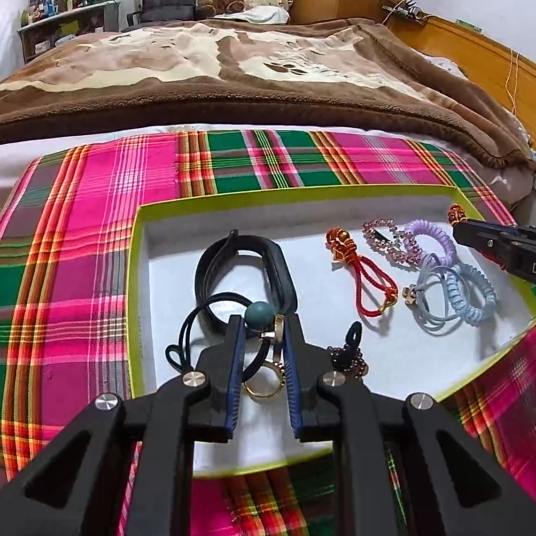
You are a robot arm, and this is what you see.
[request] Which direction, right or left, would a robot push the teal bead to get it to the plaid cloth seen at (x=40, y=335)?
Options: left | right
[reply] left
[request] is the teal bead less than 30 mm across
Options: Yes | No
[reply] Yes
